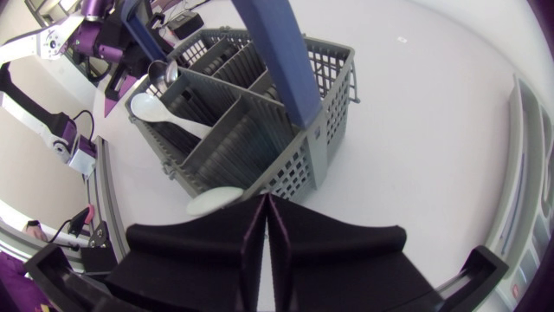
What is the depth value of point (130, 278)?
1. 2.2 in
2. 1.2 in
2.
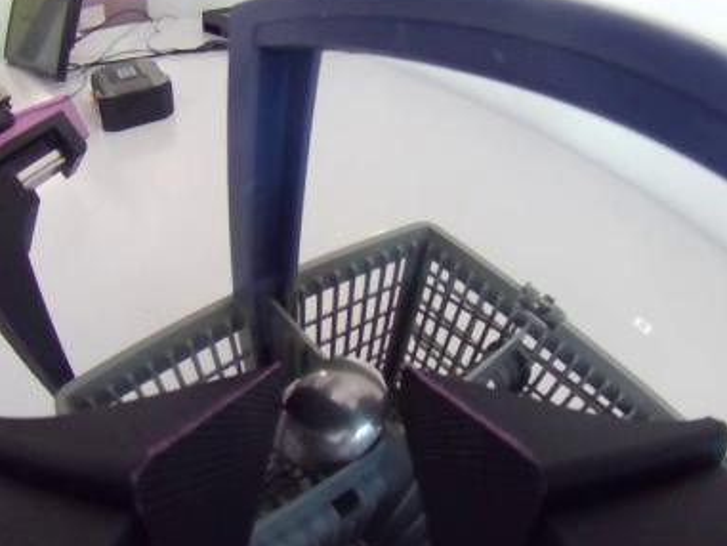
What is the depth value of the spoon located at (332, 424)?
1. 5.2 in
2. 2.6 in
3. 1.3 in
1.
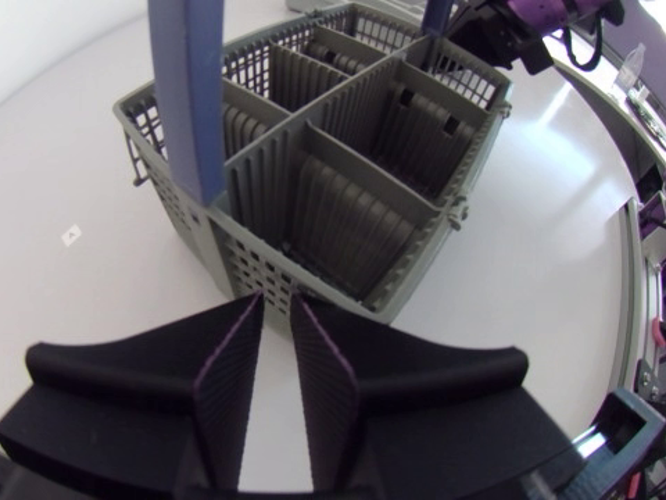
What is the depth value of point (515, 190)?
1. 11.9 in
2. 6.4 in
1.
